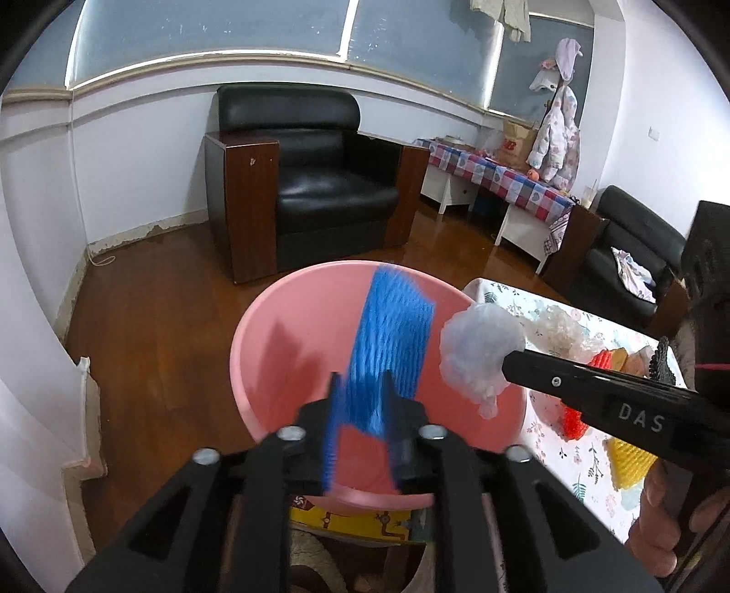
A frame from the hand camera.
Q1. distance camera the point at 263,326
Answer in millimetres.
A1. It's 216 mm away.

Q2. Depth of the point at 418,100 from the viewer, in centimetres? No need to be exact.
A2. 164 cm or so.

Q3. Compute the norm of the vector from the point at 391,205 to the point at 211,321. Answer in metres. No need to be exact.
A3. About 0.88 m.

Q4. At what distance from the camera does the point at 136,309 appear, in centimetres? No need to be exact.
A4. Close to 84 cm.

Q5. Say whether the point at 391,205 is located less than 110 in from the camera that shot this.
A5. Yes

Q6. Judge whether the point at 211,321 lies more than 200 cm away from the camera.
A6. No

